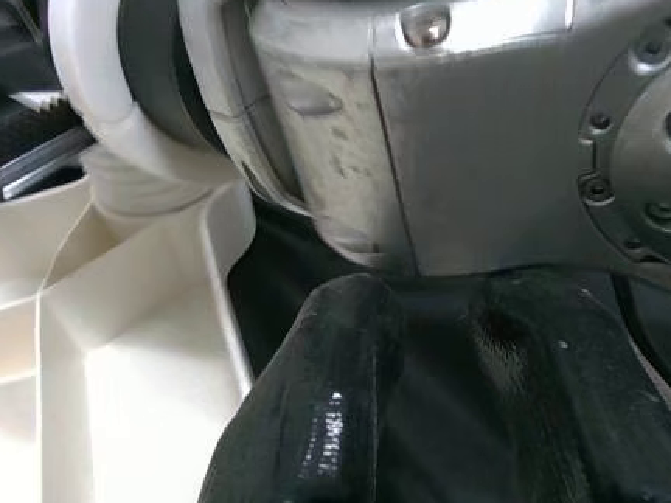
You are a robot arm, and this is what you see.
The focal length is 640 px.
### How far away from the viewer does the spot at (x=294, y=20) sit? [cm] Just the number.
8.1

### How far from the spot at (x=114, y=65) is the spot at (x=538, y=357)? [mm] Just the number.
93

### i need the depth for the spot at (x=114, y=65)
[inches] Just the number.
4.7

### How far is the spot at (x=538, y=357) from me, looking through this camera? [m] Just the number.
0.075

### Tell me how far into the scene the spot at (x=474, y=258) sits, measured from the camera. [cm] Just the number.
9.0

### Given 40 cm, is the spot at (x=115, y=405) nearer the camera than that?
yes

